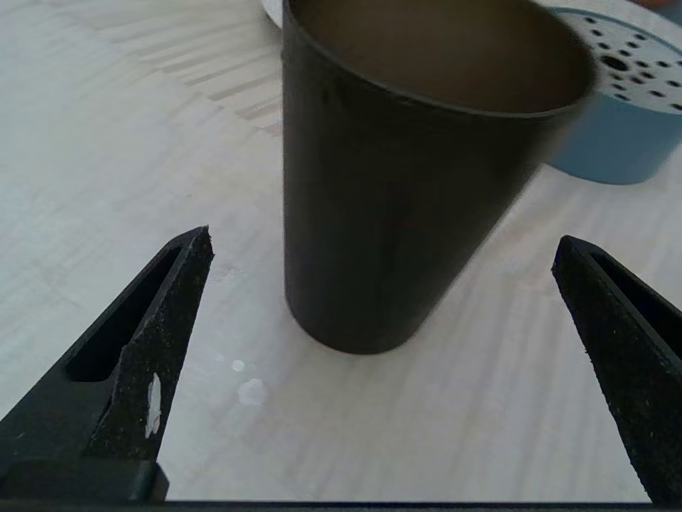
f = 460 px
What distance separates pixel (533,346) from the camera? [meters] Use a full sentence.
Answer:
Seen from the camera, pixel (533,346) lies at a depth of 0.203 meters.
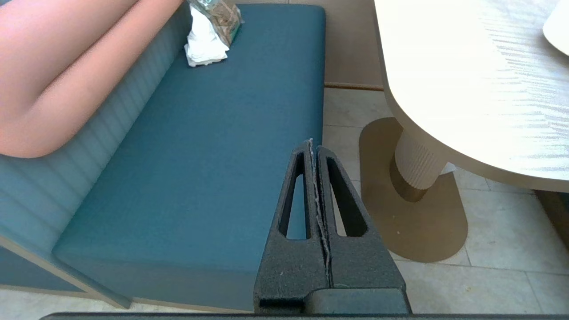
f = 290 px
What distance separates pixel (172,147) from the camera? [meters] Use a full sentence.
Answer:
Seen from the camera, pixel (172,147) lies at a depth of 0.749 meters.
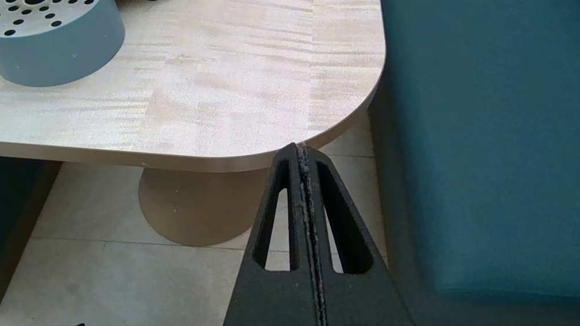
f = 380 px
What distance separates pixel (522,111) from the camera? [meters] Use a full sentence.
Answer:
Seen from the camera, pixel (522,111) lies at a depth of 0.735 meters.
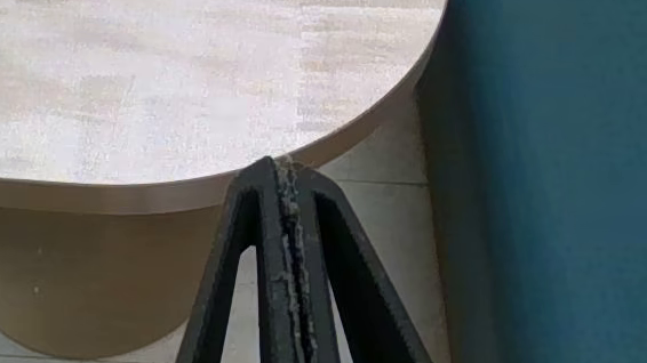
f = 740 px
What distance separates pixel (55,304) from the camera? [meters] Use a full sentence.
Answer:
Seen from the camera, pixel (55,304) lies at a depth of 0.974 meters.
